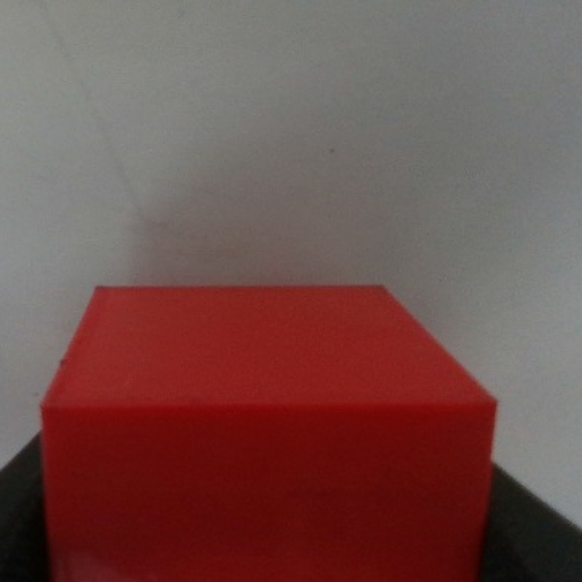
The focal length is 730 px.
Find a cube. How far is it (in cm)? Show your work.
Position in the image: (264, 429)
Opposite edges: (41, 434), (492, 434)
Size in the image = 492 - 41 = 451 px
Physical size ~ 5.1 cm
Depth = focal length * physical size / size in the image = 730 * 5.1 / 451 = 8.3 cm
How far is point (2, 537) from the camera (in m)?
0.083
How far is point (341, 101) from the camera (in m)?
0.125
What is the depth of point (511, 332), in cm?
13.6
